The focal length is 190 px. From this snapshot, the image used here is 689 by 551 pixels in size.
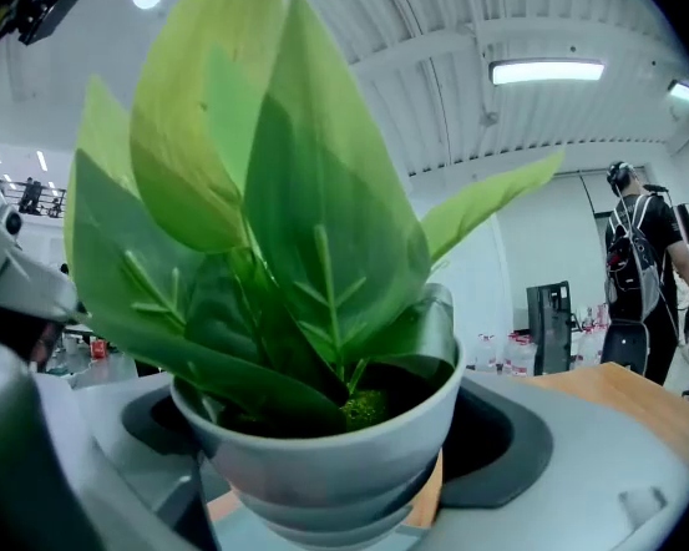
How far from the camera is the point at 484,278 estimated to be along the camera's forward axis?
2.247 meters

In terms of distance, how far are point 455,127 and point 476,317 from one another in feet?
7.815

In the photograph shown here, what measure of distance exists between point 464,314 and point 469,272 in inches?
22.61

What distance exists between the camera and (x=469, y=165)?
2350 millimetres

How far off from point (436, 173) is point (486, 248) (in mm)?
1342

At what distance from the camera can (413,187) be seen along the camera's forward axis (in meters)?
2.803

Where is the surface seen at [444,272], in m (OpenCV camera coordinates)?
(1.406, -0.046, 2.519)

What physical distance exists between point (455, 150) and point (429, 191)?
2.342ft

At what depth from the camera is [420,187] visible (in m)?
2.745

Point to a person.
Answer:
(655, 226)

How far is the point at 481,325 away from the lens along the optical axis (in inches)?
86.40

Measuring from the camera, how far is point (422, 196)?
2728 millimetres

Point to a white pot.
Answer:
(328, 469)

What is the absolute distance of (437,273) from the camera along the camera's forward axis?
8.407ft

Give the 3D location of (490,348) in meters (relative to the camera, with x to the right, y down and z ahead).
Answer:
(1.833, 0.890, 1.970)

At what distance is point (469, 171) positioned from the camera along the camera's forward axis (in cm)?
236.1
